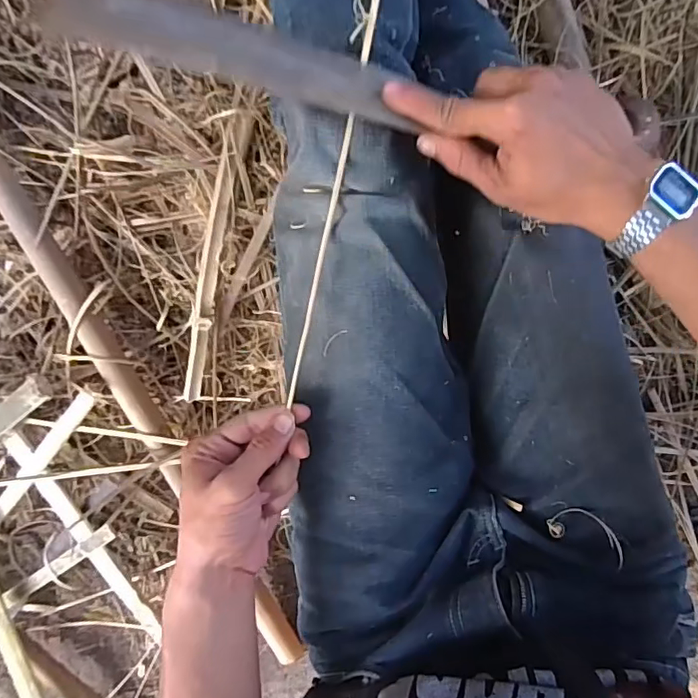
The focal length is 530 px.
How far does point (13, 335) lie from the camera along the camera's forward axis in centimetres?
77.7

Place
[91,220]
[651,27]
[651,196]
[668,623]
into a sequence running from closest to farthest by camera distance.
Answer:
[651,196], [668,623], [651,27], [91,220]

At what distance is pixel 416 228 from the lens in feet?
1.340

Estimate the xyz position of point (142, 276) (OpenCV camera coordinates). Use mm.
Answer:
(-251, -83, 747)

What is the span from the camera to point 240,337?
2.503 ft

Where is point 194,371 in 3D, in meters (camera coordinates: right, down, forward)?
(-0.189, 0.036, 0.726)

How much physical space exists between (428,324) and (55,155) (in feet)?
1.732

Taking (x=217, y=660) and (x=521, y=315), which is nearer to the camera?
(x=217, y=660)

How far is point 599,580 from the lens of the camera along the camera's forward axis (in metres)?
0.384

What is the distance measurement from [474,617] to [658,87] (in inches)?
24.55

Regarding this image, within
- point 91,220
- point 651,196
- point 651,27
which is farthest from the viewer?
point 91,220

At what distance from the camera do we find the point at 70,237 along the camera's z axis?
2.479 feet

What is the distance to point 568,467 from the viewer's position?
1.334ft

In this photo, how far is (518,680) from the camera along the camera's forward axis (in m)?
0.338

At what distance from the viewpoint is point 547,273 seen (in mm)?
428

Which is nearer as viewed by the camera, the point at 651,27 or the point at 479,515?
the point at 479,515

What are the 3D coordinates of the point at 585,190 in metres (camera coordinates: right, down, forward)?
(0.156, -0.102, 0.340)

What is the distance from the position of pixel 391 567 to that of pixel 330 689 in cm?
12.8

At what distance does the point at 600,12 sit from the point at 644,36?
62mm

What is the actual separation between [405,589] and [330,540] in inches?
2.90

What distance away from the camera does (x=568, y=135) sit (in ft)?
1.083

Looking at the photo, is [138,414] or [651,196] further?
[138,414]

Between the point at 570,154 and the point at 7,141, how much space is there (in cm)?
67.9
